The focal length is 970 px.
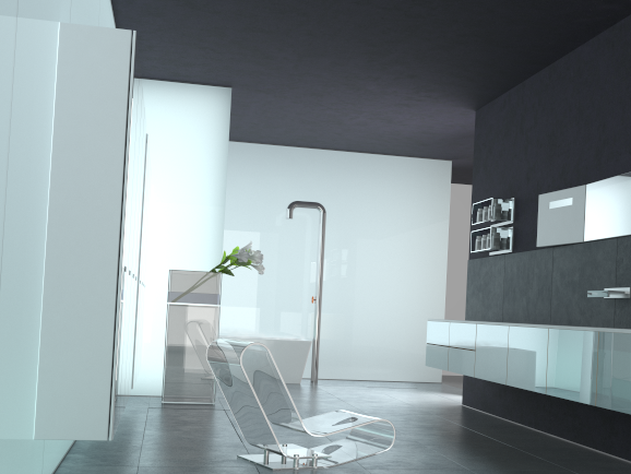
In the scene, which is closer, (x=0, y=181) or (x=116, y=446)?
(x=0, y=181)

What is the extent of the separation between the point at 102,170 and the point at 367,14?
4156 millimetres

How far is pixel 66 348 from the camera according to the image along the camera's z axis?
524 centimetres

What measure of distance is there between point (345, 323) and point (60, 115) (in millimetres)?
10947

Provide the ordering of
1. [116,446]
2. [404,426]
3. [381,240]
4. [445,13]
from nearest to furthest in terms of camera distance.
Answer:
1. [116,446]
2. [445,13]
3. [404,426]
4. [381,240]

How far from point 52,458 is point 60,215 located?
178 centimetres

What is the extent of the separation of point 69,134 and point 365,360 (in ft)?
36.4

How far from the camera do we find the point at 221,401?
37.4 ft

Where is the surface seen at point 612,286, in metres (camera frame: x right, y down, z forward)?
(2.55, 0.42, 8.13)

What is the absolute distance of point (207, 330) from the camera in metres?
11.0

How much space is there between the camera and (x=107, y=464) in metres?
6.63

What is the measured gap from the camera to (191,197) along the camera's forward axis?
11860mm

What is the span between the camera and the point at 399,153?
16.1 meters

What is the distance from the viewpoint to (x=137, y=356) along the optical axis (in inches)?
362

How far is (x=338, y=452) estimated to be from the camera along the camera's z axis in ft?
23.5

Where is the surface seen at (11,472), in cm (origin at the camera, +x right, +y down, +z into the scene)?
(-137, 107, 447)

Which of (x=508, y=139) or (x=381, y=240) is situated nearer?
(x=508, y=139)

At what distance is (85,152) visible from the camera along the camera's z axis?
533cm

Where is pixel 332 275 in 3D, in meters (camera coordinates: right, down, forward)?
(0.28, 0.64, 15.94)

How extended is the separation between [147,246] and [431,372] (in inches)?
259

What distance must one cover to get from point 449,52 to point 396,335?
7.12 metres

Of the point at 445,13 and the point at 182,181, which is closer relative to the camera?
the point at 445,13

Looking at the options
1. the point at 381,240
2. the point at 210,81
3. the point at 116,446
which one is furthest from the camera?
the point at 381,240
